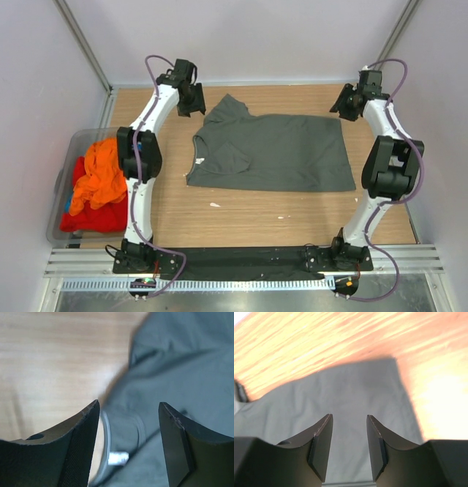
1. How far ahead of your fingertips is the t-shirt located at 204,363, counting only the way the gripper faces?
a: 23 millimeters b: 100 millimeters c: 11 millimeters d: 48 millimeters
b
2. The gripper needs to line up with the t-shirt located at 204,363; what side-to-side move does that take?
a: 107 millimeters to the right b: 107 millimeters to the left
a
